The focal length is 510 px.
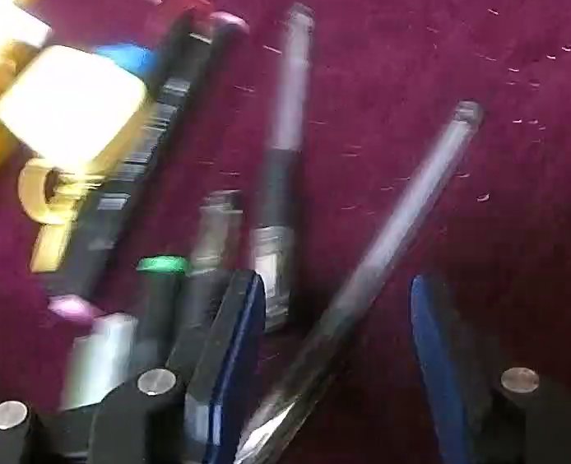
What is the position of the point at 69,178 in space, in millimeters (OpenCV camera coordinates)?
(-93, -20, 202)

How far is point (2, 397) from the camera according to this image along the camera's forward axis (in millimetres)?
186

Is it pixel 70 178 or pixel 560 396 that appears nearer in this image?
pixel 560 396

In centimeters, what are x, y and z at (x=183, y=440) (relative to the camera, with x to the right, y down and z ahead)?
(-1.7, 3.4, 7.6)

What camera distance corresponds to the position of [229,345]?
0.094 m

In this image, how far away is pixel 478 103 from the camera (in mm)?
167

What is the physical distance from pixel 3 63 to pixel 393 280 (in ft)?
0.748

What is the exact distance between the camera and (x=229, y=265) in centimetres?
16.8

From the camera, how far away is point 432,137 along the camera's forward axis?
168 mm

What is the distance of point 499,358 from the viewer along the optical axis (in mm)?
85

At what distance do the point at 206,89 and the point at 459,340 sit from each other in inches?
6.35

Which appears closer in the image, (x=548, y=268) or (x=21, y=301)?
(x=548, y=268)

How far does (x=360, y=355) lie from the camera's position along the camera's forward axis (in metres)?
0.145

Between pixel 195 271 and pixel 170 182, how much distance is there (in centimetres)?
5.1

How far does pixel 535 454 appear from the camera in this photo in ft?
0.202

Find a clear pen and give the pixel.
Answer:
(391, 223)

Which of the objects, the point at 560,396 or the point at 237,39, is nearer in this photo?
the point at 560,396

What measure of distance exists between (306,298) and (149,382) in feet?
0.269
